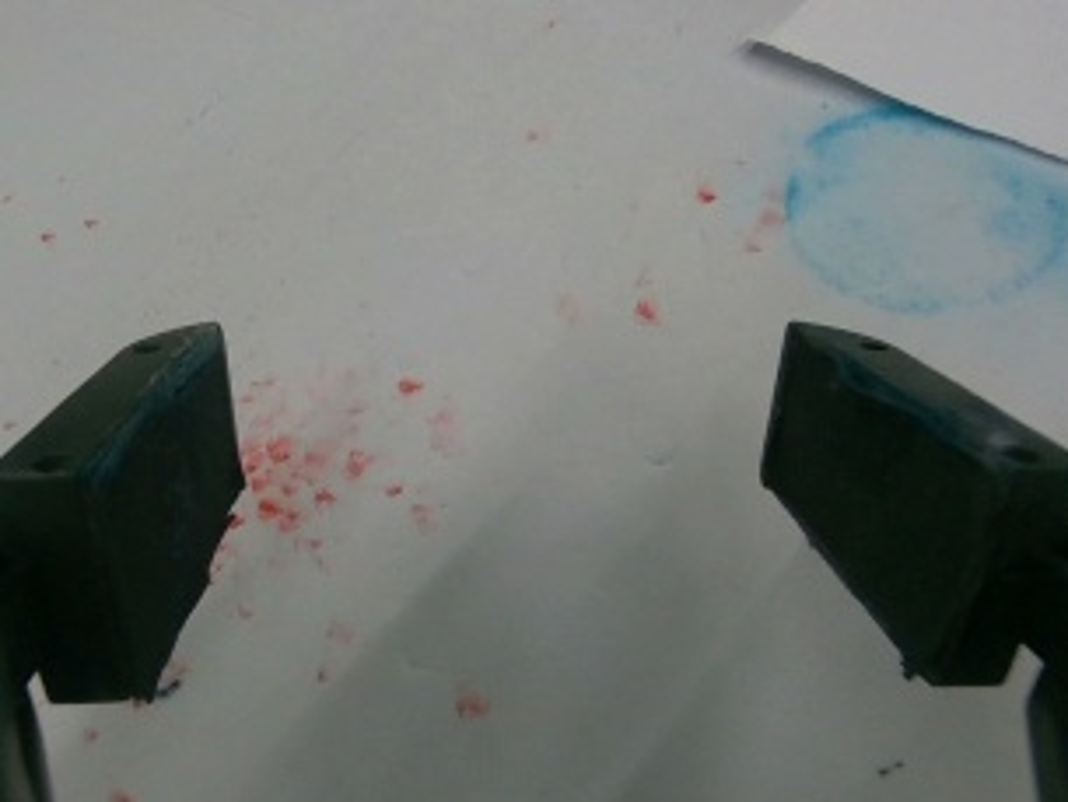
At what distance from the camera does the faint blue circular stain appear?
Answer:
about 136 millimeters
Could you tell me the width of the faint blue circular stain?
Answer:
about 46 millimeters
